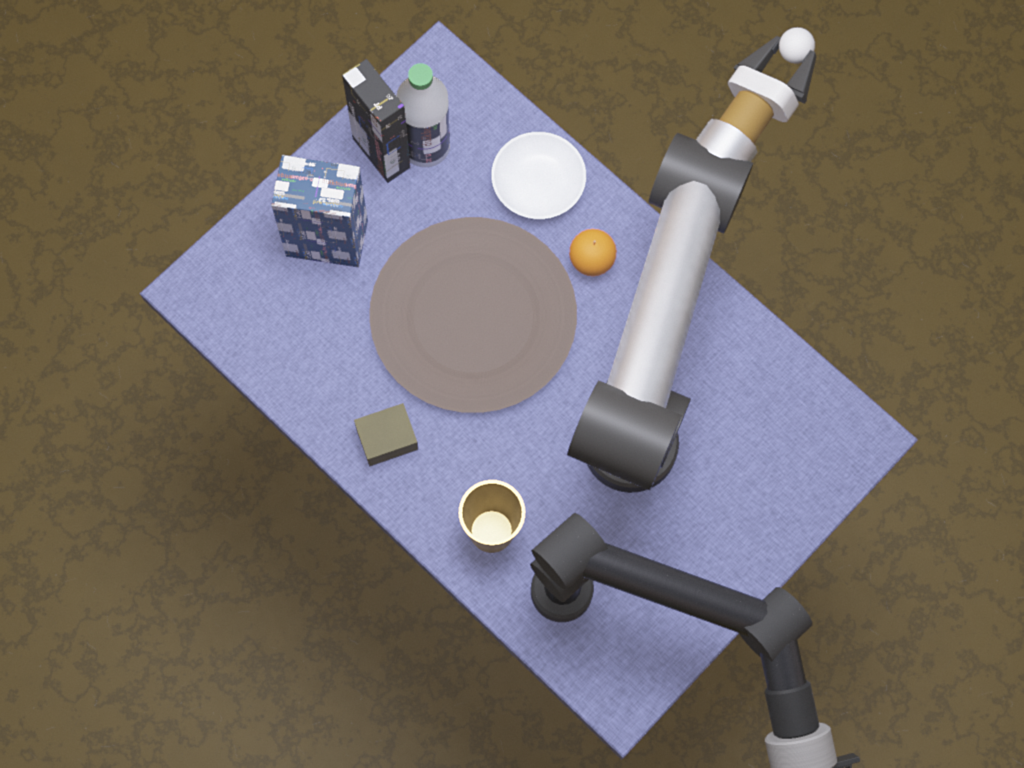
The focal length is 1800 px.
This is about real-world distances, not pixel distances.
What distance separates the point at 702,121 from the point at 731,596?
1584mm

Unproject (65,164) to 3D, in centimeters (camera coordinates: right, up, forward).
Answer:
(-83.4, 41.0, 336.4)

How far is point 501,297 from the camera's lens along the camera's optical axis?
234.0 cm

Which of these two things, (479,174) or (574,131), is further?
(574,131)

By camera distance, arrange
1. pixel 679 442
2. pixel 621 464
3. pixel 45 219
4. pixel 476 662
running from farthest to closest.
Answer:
pixel 45 219 > pixel 476 662 > pixel 679 442 > pixel 621 464

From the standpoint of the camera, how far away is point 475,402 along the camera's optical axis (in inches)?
90.06

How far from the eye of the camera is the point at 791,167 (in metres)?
3.382

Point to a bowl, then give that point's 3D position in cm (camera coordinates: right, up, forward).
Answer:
(538,175), at (3.5, 27.7, 239.3)

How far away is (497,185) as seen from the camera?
7.776 ft

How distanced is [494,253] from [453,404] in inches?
8.45

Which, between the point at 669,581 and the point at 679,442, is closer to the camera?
the point at 669,581

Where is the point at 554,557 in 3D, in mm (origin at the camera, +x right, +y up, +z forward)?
(46, -190, 1969)

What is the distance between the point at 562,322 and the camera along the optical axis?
2322mm

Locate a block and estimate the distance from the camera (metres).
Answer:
[386,434], 2.248 metres

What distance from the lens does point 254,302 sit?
7.669 feet

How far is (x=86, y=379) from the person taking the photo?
3.238 meters

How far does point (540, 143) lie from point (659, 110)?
3.495 feet

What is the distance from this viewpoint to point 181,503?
3172mm

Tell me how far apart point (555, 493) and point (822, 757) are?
0.479m
